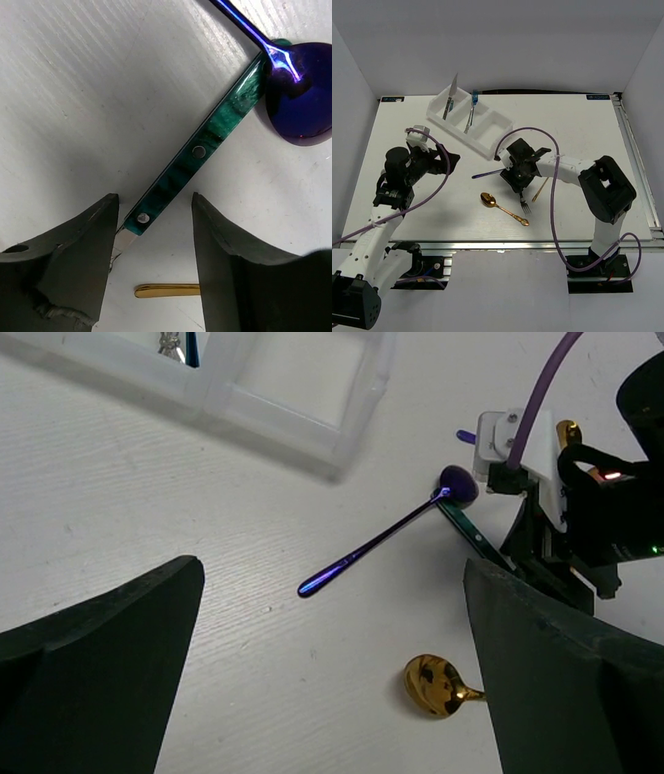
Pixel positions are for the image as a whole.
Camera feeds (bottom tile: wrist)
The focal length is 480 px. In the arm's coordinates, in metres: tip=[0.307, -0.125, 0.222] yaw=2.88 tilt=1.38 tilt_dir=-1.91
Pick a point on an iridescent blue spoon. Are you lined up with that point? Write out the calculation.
Iridescent blue spoon: at (373, 543)
Where the gripper would land if lowered vertically: (237, 672)
Offset right in the picture ≈ 0.098 m
Offset up in the picture ≈ 0.107 m
Picture right, in the arm's axes = (cos(yaw), sin(yaw)) = (cos(2.88), sin(2.88)) = (-0.966, 0.259)
Picture up, in the arm's axes = (-sin(yaw), cos(yaw)) = (-0.259, -0.966)
Move = offset right × picture right + offset up × picture up = 0.098 × (-0.966, 0.259) + 0.107 × (-0.259, -0.966) = (-0.122, -0.078) m
New position = tip + move = (0.307, -0.125) + (-0.122, -0.078) = (0.185, -0.203) m
Length of the move = √((-0.122)² + (-0.078)²) = 0.145 m
Lined up (within 0.02 m)? 0.145 ≥ 0.02, so no
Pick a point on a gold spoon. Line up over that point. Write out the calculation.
Gold spoon: at (435, 687)
Where the gripper would land if lowered vertically: (237, 672)
Offset right in the picture ≈ 0.135 m
Offset up in the picture ≈ -0.006 m
Picture right, in the arm's axes = (cos(yaw), sin(yaw)) = (cos(2.88), sin(2.88)) = (-0.966, 0.259)
Picture up, in the arm's axes = (-sin(yaw), cos(yaw)) = (-0.259, -0.966)
Move = offset right × picture right + offset up × picture up = 0.135 × (-0.966, 0.259) + (-0.006) × (-0.259, -0.966) = (-0.129, 0.041) m
New position = tip + move = (0.307, -0.125) + (-0.129, 0.041) = (0.178, -0.084) m
Length of the move = √((-0.129)² + 0.041²) = 0.135 m
Lined up before moving (within 0.02 m)? 0.135 ≥ 0.02, so no
